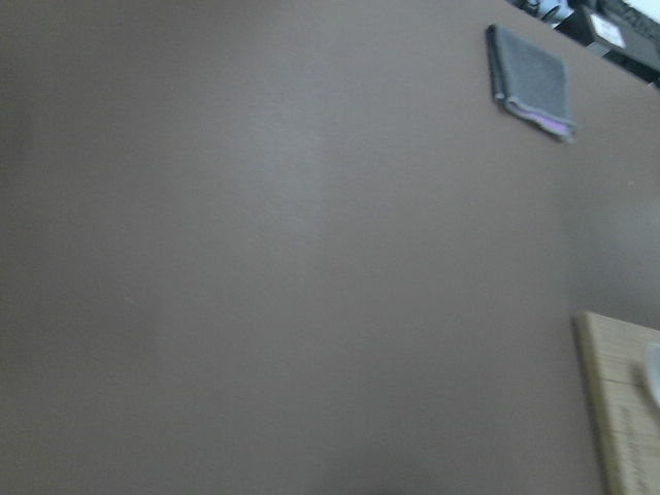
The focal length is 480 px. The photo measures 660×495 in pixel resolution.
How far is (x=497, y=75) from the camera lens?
0.562 m

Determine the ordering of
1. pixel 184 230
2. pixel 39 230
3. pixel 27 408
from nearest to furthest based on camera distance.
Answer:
pixel 27 408, pixel 39 230, pixel 184 230

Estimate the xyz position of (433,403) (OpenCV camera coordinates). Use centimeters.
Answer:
(7.9, 11.7, 36.6)

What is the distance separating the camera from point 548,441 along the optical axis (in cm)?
40.9

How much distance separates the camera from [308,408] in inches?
12.37

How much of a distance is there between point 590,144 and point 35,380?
0.662 metres

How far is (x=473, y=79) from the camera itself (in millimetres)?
543

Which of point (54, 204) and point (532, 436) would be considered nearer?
point (54, 204)

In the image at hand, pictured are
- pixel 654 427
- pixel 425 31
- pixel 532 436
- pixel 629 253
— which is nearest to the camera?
pixel 532 436

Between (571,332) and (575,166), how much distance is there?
231mm

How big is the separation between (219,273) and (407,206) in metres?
0.186

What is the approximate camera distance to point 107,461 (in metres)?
0.249

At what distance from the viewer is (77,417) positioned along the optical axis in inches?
9.80

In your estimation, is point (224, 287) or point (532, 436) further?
point (532, 436)

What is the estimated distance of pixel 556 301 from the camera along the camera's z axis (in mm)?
481

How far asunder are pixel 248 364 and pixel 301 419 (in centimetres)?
5.0

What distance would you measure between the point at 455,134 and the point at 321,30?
0.168 meters

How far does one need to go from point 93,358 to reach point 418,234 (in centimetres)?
26.9

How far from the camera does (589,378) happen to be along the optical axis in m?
0.457

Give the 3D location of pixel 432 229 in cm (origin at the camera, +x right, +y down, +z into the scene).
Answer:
(9.1, -1.9, 42.9)

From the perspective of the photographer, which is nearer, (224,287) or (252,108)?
(224,287)

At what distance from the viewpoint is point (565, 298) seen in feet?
1.612

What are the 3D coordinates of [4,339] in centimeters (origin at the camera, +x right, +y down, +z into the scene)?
(-16.7, 4.6, 24.5)
